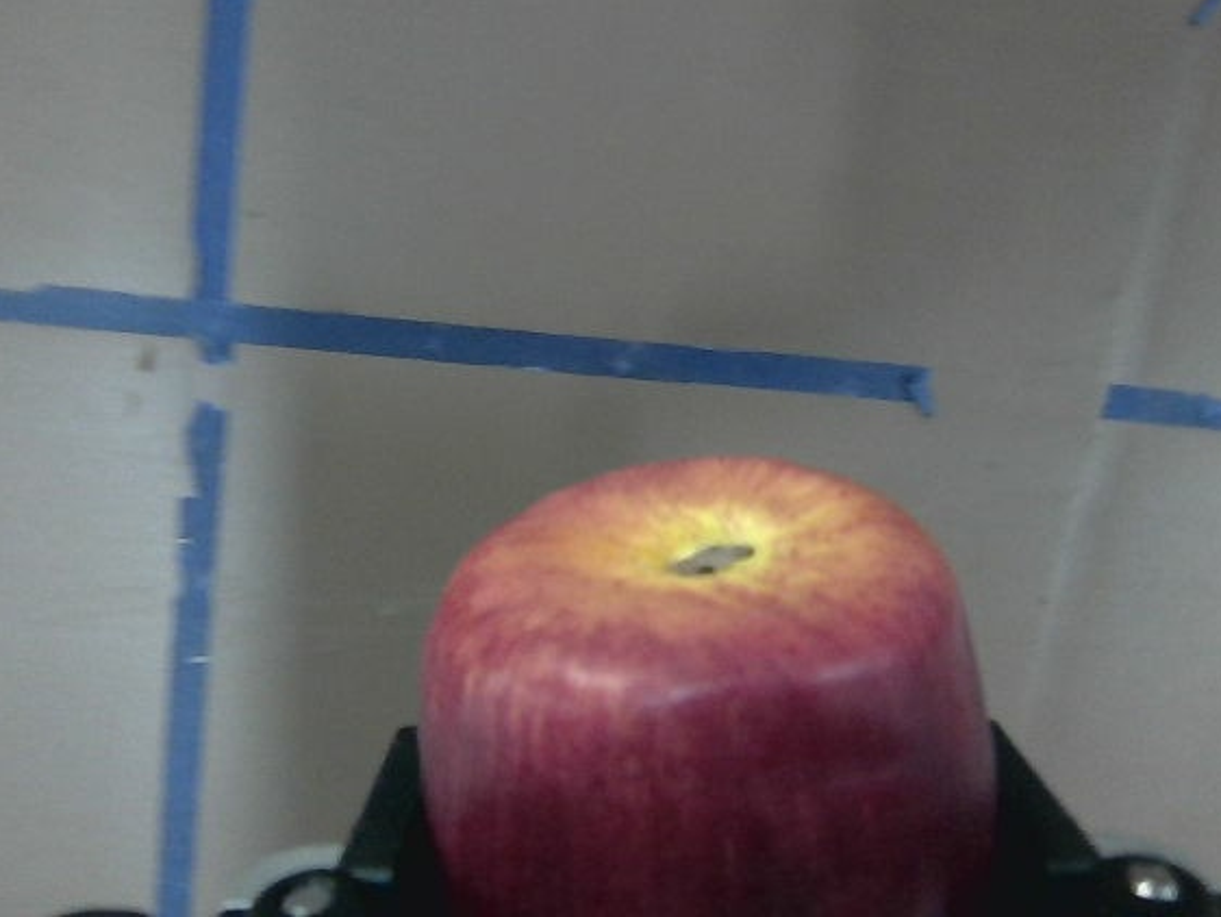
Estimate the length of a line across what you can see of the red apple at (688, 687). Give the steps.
Actual size ≈ 8.7 cm
Edges: (424, 687), (978, 687)
Size in pixels = 978 − 424 = 554 px
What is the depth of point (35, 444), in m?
0.253
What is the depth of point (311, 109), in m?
0.242
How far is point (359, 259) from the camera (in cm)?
25.1
